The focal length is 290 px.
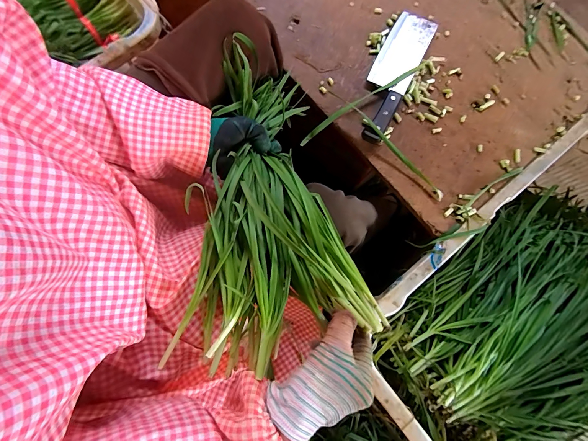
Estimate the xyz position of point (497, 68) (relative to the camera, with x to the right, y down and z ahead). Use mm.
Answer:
(366, -273, 517)

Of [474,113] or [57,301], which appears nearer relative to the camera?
[57,301]

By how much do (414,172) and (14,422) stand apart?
49.2cm

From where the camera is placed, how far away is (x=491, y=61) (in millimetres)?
517

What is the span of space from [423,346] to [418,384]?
0.060 meters

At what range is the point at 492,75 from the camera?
51.2 cm

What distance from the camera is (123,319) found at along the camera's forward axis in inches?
11.21

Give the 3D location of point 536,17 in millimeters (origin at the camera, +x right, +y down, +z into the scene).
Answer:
(469, -392, 554)

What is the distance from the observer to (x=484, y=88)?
499mm

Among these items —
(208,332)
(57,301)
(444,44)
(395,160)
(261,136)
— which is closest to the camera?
(57,301)

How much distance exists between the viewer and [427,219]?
0.443 metres

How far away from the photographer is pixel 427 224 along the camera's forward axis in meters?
0.445

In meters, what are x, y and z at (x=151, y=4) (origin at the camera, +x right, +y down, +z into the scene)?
(-0.255, -0.388, 0.516)

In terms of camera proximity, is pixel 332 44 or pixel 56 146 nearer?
pixel 56 146

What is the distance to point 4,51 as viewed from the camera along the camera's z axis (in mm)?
197

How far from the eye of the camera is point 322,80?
0.481 m

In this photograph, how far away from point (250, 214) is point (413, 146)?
296mm

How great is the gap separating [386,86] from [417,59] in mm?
78

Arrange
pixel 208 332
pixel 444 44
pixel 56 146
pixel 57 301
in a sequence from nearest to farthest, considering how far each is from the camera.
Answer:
pixel 57 301 → pixel 56 146 → pixel 208 332 → pixel 444 44

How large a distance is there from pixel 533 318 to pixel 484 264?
117 mm

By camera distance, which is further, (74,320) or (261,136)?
(261,136)

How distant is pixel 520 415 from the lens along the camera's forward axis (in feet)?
1.653

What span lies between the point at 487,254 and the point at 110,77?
2.128 ft
